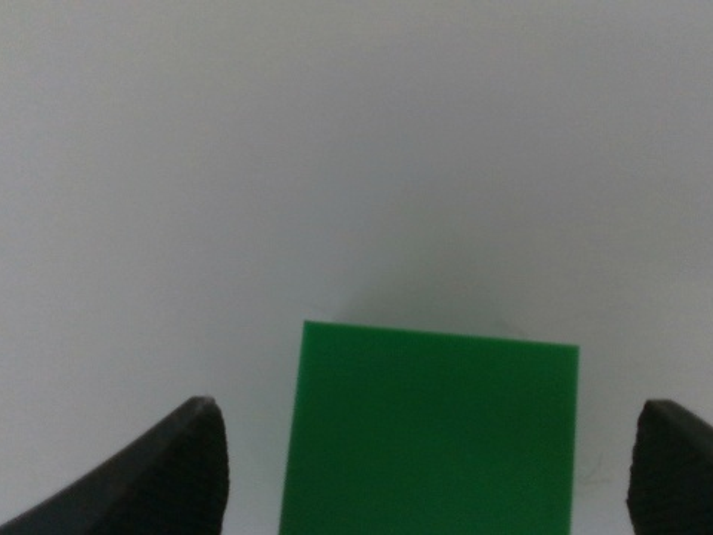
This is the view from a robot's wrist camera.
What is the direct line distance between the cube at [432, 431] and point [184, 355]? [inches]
2.7
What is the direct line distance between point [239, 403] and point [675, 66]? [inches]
5.5
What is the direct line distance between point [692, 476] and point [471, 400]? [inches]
1.5
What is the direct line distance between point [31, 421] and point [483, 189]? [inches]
4.8
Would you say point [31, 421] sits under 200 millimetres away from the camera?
yes
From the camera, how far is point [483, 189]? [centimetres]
16.8
